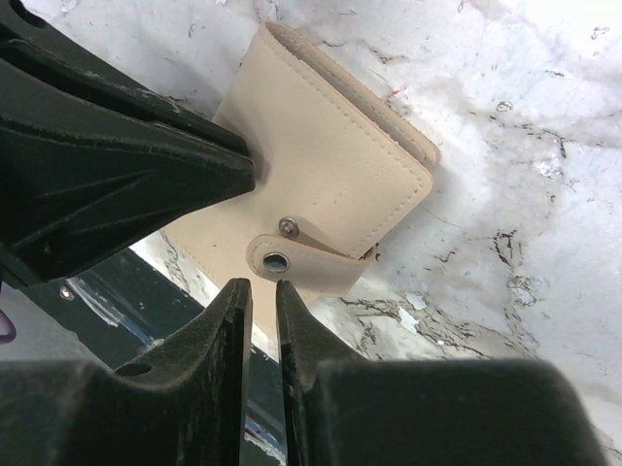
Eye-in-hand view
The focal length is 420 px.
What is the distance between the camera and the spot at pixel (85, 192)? 12.1 cm
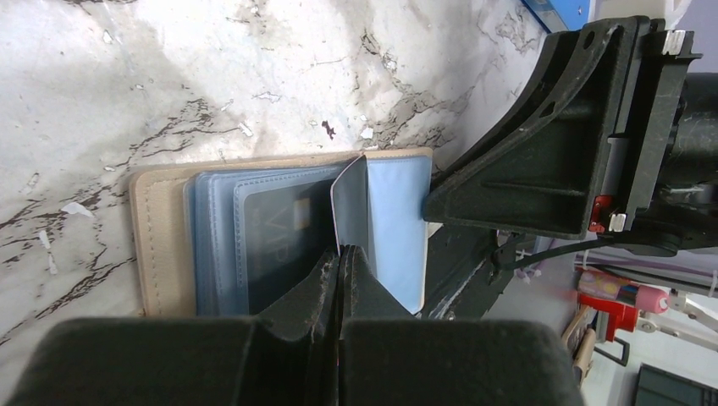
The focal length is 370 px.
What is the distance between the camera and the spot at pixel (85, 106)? 9.4 cm
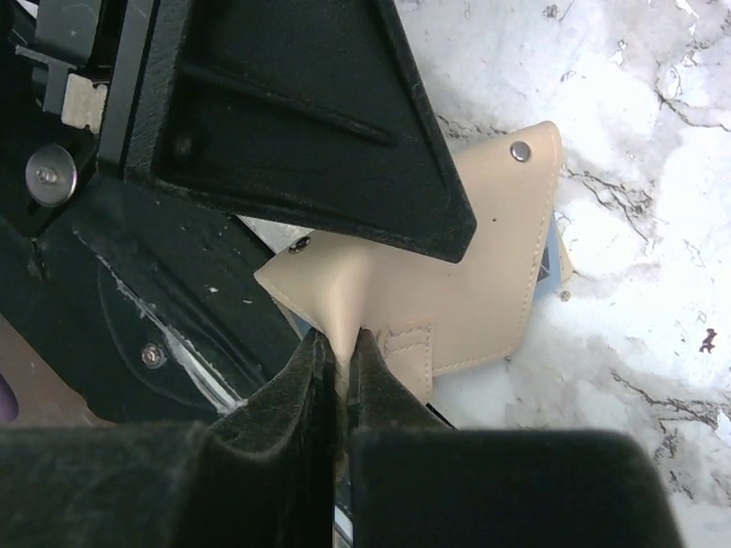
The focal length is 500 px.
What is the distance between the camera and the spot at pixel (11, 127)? 24.5 cm
